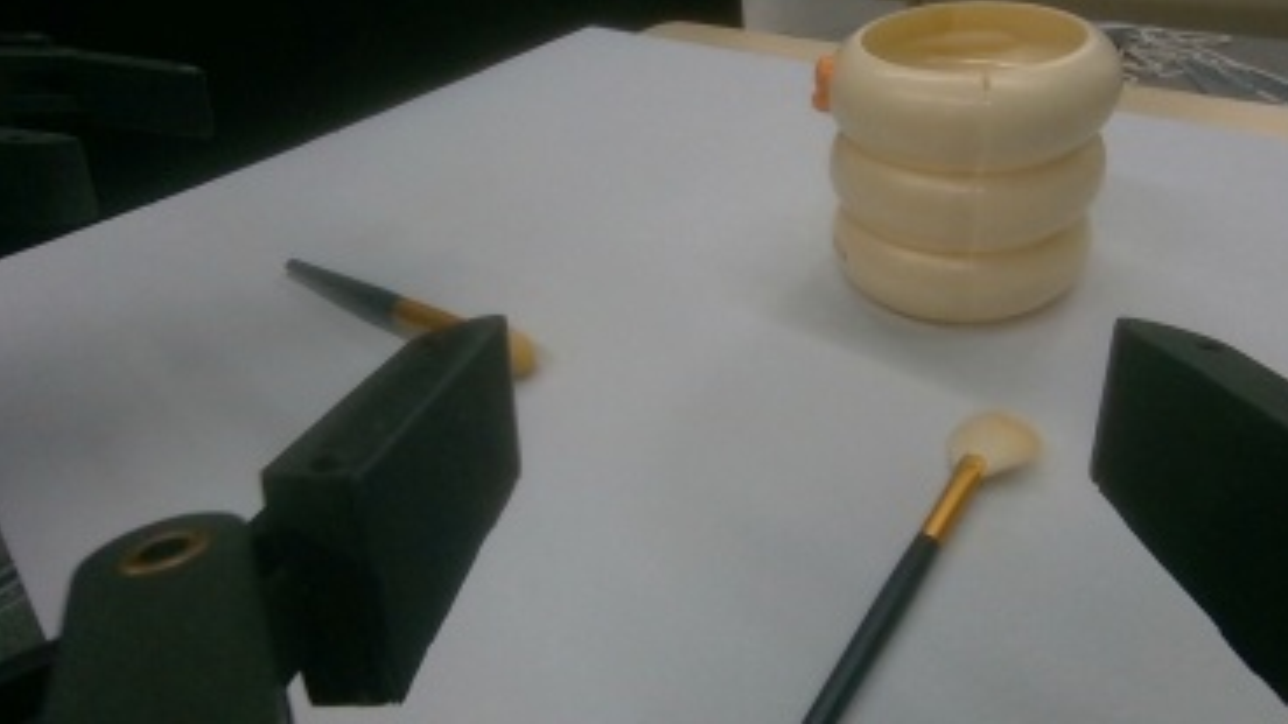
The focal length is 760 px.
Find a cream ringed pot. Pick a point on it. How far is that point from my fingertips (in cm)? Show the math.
Where the fingertips would meet: pixel (794, 348), depth ≈ 11.2 cm
Cream ringed pot: pixel (974, 82), depth ≈ 24.2 cm
Forward = object depth − fingertip depth = 24.2 − 11.2 = 13.0 cm
Right of the fingertips ≈ 6.8 cm
Down from the fingertips ≈ -7.7 cm
Distance = √(forward² + right² + down²) = √(13.0² + 6.8² + (-7.7)²) = 16.6 cm
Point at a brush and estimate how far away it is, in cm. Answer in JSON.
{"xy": [995, 438], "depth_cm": 24.2}
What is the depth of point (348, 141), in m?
0.523
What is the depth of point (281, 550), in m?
0.063
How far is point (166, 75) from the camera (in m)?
0.263
